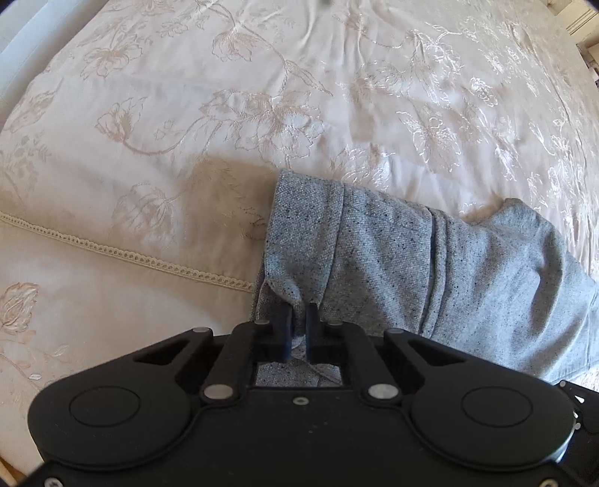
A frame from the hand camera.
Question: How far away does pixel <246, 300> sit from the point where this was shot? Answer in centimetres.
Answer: 19 cm

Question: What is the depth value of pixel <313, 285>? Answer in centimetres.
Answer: 16 cm

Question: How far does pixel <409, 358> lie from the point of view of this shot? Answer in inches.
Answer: 3 in

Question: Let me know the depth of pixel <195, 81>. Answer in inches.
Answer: 8 in

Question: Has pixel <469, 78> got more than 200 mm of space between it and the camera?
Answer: Yes

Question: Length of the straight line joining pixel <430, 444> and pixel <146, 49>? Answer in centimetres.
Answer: 33 cm

